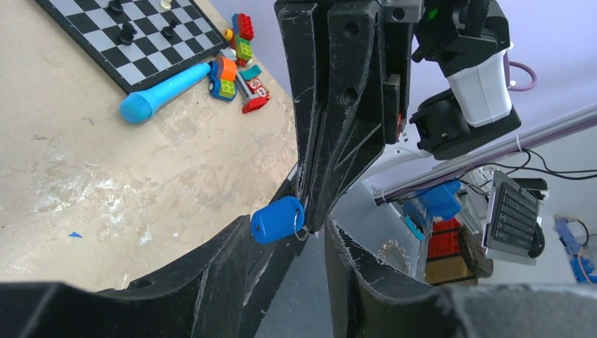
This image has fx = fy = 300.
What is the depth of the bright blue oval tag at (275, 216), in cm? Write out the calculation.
True span ≈ 2.1 cm
Edge pixels: (269, 205), (285, 236)
Apparent span = √((285 − 269)² + (236 − 205)²) = 35 px
Depth = focal length × true span ÷ apparent span = 300 × 2.1 ÷ 35 = 18.0 cm
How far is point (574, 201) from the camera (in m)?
2.601
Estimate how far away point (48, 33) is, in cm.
49.0
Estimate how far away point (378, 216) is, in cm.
95.7
